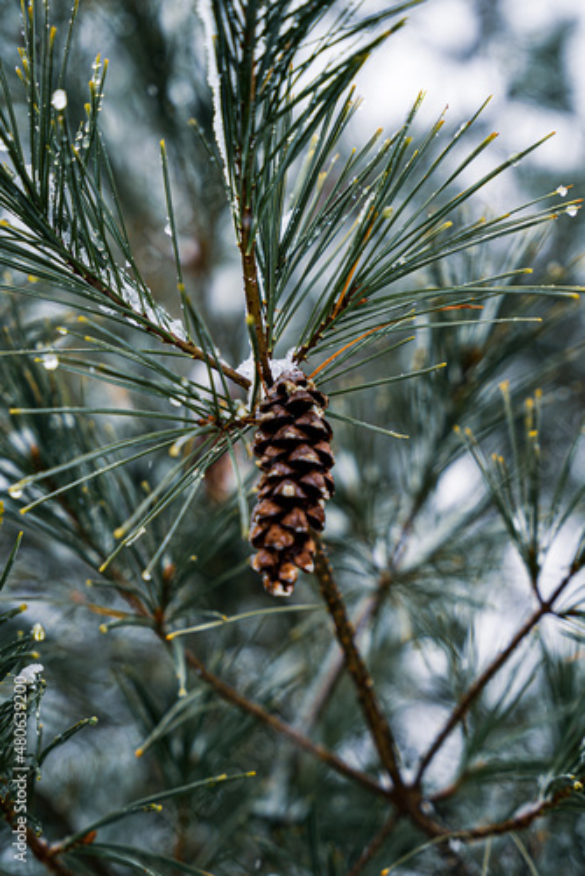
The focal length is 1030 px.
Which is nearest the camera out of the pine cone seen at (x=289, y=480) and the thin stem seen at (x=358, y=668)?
The pine cone is the nearer one.
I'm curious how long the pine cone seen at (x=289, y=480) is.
It's 9.7 centimetres long.
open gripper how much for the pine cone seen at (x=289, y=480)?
Around 3.1 centimetres across.
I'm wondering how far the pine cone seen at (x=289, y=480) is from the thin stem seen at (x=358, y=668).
It comes to 13.4 centimetres.
